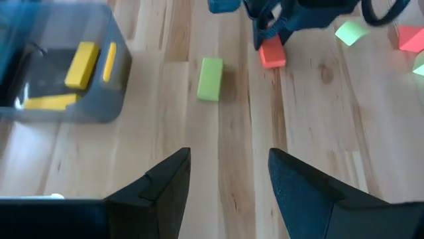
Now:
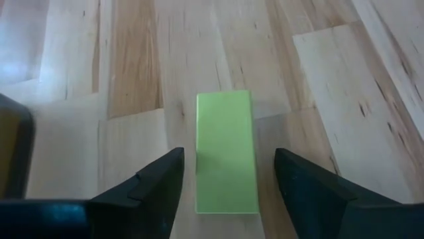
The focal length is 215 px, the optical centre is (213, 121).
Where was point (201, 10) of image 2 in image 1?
[211, 23]
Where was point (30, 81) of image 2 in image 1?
[130, 40]
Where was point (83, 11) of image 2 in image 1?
[157, 12]
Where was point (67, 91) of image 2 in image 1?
[147, 47]
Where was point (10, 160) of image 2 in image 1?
[125, 69]
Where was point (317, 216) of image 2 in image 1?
on the gripper
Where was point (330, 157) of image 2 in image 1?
[247, 87]
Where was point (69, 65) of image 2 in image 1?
[148, 36]
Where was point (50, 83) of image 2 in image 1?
[139, 42]
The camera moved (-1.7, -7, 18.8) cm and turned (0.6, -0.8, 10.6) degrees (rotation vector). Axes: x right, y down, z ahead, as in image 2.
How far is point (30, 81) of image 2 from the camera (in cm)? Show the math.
Match in image 1: (130, 40)
Lens distortion: small
With the camera's turn undone = (130, 40) rotated by (-0.6, 0.8, -10.6) degrees = (121, 59)
Disparity in x = 121 - 30 = 91 px
Pixels from centre = 121 - 213 = -92 px
Depth = (focal length · move right - pixels from centre · move ahead) / disparity = (215 · (-1.7) - (-92) · 18.8) / 91 = (-365.5 - (-1729.6)) / 91 = 1364.1 / 91 = 15.0 cm
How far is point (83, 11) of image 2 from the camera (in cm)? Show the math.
Match in image 1: (157, 12)
Lens distortion: small
With the camera's turn undone = (157, 12) rotated by (-0.6, 0.8, -10.6) degrees = (142, 27)
Disparity in x = 142 - 83 = 59 px
Pixels from centre = 142 - 213 = -71 px
Depth = (focal length · move right - pixels from centre · move ahead) / disparity = (215 · (-1.7) - (-71) · 18.8) / 59 = (-365.5 - (-1334.8)) / 59 = 969.3 / 59 = 16.4 cm
